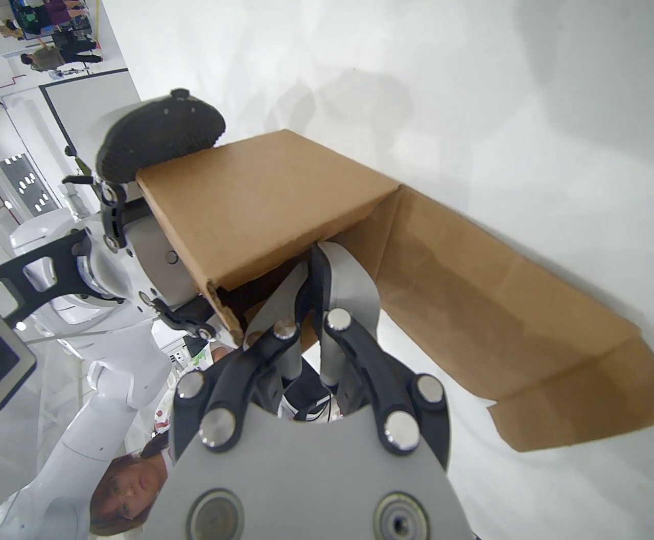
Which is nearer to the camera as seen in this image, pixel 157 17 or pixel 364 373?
pixel 364 373

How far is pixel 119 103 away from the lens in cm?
121.1

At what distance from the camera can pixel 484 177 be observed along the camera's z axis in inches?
2.96

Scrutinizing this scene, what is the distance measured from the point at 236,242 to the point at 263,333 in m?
0.033

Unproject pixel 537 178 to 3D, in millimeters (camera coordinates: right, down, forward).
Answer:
(62, -23, 64)

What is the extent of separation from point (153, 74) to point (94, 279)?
28.0 cm

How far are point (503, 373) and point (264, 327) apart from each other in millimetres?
108

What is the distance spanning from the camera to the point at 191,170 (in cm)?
10.5

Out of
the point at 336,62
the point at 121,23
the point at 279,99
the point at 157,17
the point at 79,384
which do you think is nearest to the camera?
the point at 336,62

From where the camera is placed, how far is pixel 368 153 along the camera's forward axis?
10.7cm

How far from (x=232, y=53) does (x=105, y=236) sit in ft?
0.443

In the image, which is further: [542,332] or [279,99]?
[279,99]

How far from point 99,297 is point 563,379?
0.905 ft

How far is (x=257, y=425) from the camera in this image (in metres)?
0.058

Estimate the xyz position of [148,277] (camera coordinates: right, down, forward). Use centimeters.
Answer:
(-9.4, 1.0, 13.2)

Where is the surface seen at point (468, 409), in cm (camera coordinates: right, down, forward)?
(9.0, 9.0, 13.7)

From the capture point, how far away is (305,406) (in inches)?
30.59

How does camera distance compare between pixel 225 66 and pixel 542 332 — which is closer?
pixel 542 332

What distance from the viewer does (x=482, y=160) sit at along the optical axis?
0.241 ft

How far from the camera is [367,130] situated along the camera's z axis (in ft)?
0.332

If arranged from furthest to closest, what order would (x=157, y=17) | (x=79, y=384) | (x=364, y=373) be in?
(x=79, y=384) > (x=157, y=17) > (x=364, y=373)

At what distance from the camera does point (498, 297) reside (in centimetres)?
9.0

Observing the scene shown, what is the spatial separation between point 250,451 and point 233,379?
20 mm
